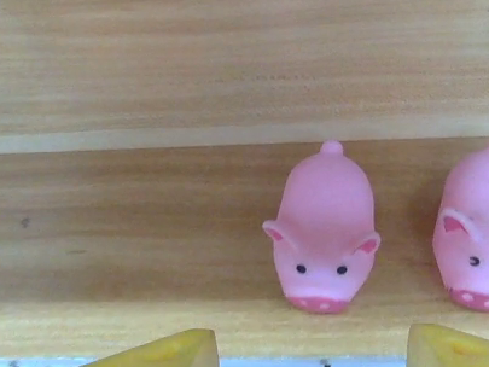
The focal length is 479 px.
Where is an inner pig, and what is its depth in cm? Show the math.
Pixel: (325, 232)
Endpoints: (303, 160), (346, 304)
Size in the image = √((346 − 303)² + (304 − 160)²) = 150 px
True size ≈ 4.5 cm
Distance from the camera = focal length × true size / size in the image = 479 × 4.5 / 150 = 14.4 cm
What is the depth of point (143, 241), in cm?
16.3
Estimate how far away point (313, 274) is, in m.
0.132
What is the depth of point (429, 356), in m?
0.078
